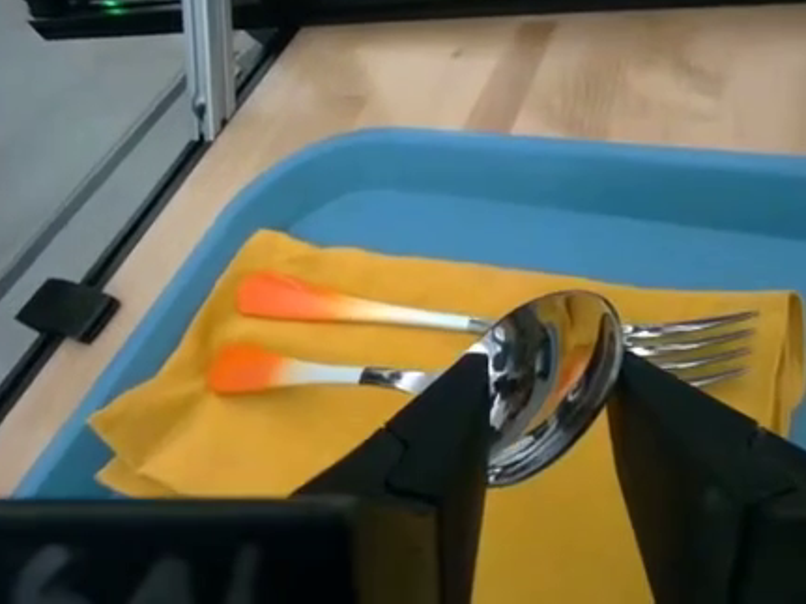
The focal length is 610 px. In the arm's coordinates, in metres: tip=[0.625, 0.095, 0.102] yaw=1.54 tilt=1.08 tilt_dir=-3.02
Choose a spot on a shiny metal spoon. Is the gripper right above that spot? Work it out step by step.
Shiny metal spoon: pixel (548, 345)
Spot straight below the gripper: (545, 372)
Error right in the picture ≈ 0.003 m
Error up in the picture ≈ 0.000 m
Picture right, in the arm's axes = (cos(yaw), sin(yaw)) = (cos(1.54), sin(1.54)) = (0.031, 1.000)
Picture up, in the arm's axes = (-sin(yaw), cos(yaw)) = (-1.000, 0.031)
Move = error right × picture right + error up × picture up = 0.003 × (0.031, 1.000) + 0.000 × (-1.000, 0.031) = (0.000, 0.003) m
New position = tip + move = (0.625, 0.095) + (0.000, 0.003) = (0.625, 0.098) m
Distance to move = √(0.000² + 0.003²) = 0.003 m
Lined up (within 0.02 m)? 0.003 < 0.02, so yes
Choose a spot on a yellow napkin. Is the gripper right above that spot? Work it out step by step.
Yellow napkin: pixel (199, 444)
Spot straight below the gripper: (545, 372)
Error right in the picture ≈ -0.138 m
Error up in the picture ≈ 0.034 m (as if seen from straight overhead; perspective puts the point's pixel below the landing spot)
Picture right, in the arm's axes = (cos(yaw), sin(yaw)) = (cos(1.54), sin(1.54)) = (0.031, 1.000)
Picture up, in the arm's axes = (-sin(yaw), cos(yaw)) = (-1.000, 0.031)
Move = error right × picture right + error up × picture up = -0.138 × (0.031, 1.000) + 0.034 × (-1.000, 0.031) = (-0.038, -0.137) m
New position = tip + move = (0.625, 0.095) + (-0.038, -0.137) = (0.587, -0.042) m
Distance to move = √((-0.038)² + (-0.137)²) = 0.142 m
Lined up (within 0.02 m)? 0.142 ≥ 0.02, so no
